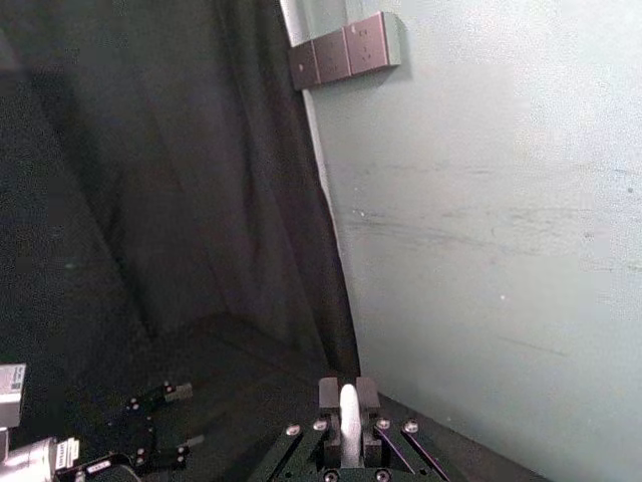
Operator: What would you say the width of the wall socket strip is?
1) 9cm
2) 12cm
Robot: 1
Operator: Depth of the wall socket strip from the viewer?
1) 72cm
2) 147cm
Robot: 1
